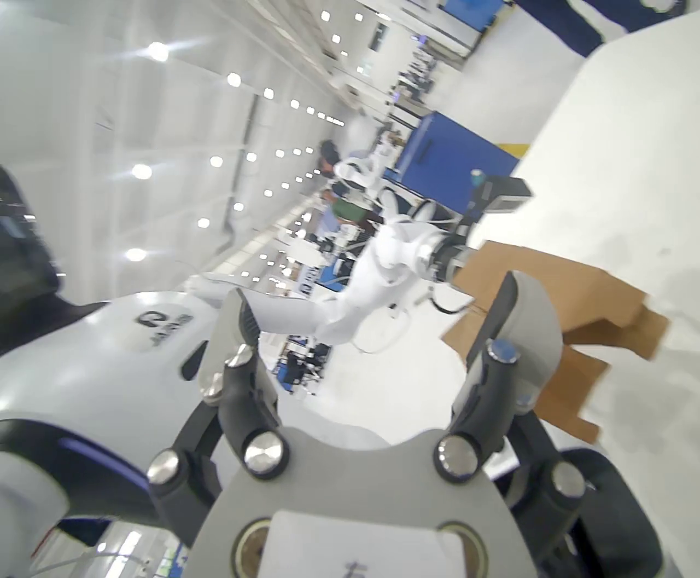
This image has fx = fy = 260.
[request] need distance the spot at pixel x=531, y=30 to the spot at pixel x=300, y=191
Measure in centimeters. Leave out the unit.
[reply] 583.2
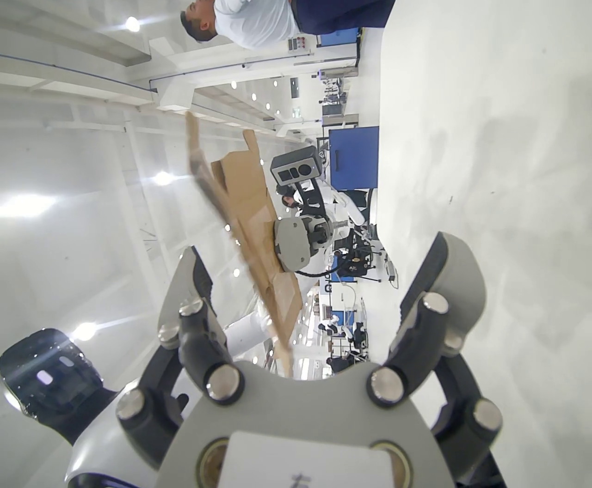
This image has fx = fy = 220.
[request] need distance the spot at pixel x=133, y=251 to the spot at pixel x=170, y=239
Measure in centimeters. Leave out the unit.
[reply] 80.8
